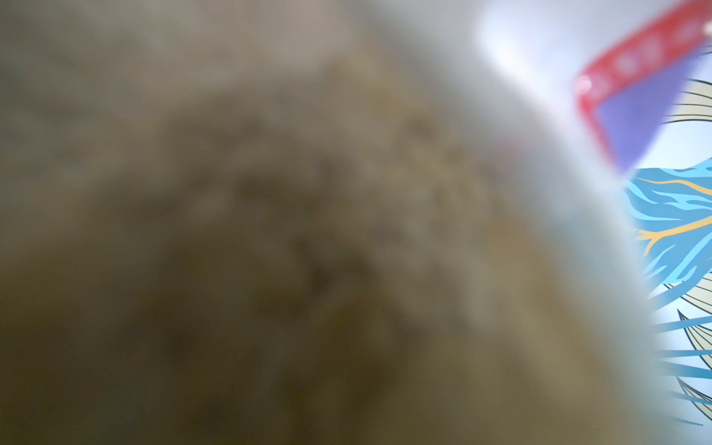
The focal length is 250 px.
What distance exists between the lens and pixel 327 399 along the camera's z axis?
0.06m

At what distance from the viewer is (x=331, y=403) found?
55mm
